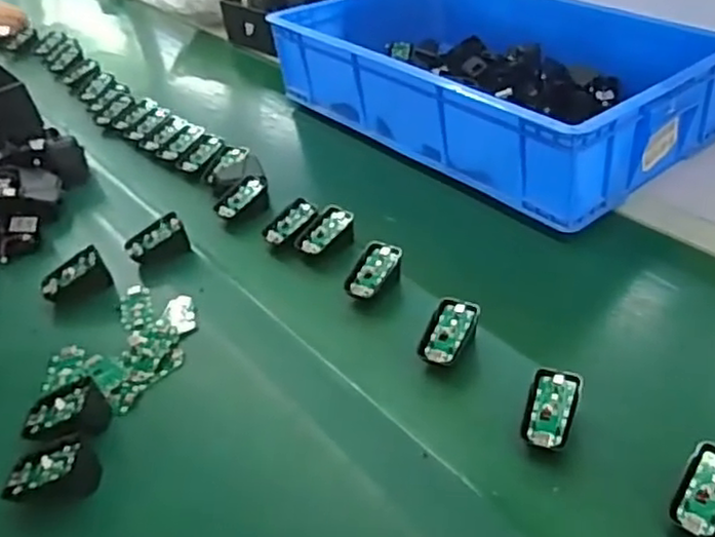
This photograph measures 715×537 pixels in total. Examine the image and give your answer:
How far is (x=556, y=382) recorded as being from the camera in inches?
23.32

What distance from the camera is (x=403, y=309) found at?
0.769 metres

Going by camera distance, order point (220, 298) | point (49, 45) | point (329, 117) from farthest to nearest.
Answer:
point (49, 45)
point (329, 117)
point (220, 298)

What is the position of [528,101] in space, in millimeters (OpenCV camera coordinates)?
(268, -261, 1028)

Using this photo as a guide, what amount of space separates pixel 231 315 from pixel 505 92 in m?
0.560

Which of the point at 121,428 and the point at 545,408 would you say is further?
the point at 121,428

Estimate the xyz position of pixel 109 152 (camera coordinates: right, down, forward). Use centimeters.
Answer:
(-37.7, -18.6, 115.9)

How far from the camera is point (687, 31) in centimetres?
95.0

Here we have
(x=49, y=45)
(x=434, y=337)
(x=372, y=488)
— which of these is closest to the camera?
(x=372, y=488)

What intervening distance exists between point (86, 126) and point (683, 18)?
992 millimetres

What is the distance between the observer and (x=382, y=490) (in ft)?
1.889

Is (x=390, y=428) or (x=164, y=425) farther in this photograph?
(x=164, y=425)

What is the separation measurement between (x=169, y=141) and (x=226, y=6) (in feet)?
1.682

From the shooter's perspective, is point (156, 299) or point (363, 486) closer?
point (363, 486)

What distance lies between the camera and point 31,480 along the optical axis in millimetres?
641

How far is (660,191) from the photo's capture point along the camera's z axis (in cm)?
81.6

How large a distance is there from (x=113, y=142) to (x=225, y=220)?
0.352 m

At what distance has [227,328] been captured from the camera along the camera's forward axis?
30.57 inches

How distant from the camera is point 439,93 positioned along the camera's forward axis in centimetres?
86.8

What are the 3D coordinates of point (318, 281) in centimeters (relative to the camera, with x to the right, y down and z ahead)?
(-4.0, 1.3, 82.4)

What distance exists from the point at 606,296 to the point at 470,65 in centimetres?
47.0

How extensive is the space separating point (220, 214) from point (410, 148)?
27.3 centimetres

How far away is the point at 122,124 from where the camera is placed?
3.895ft
